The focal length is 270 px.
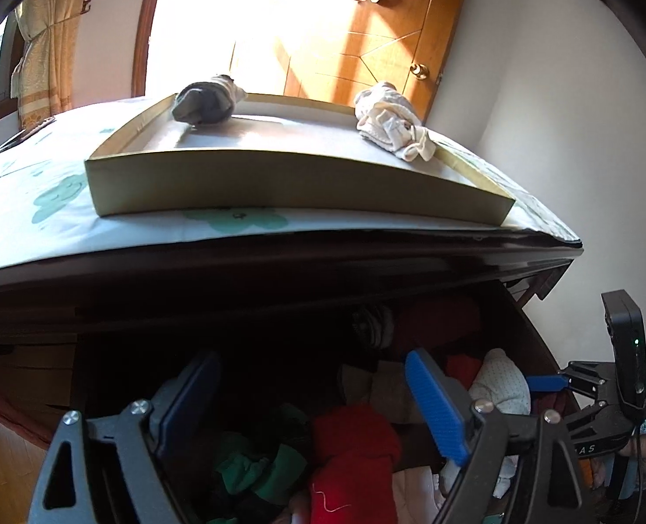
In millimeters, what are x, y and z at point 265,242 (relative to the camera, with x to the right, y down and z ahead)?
(-21, -8, 99)

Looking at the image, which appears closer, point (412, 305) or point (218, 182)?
point (218, 182)

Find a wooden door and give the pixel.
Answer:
(362,46)

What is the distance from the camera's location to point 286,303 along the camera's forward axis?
0.131m

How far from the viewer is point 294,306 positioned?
0.135m

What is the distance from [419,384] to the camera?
0.095 meters

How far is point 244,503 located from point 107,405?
0.104m

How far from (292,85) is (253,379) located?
128.0 centimetres

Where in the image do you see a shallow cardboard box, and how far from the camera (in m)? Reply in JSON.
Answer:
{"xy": [275, 182], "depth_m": 0.105}

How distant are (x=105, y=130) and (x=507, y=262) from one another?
1.351 ft

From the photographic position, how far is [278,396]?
183 mm

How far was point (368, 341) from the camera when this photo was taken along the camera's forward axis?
231 mm

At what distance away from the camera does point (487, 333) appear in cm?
26.7

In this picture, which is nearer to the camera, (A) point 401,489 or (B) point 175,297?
(B) point 175,297

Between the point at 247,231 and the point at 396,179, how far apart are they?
2.94 inches

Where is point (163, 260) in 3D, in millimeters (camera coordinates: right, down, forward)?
(-55, -1, 82)

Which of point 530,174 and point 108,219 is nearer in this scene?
point 108,219

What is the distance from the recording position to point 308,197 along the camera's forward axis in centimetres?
11.5

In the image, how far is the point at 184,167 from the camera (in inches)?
3.44

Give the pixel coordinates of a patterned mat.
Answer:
[55,199]
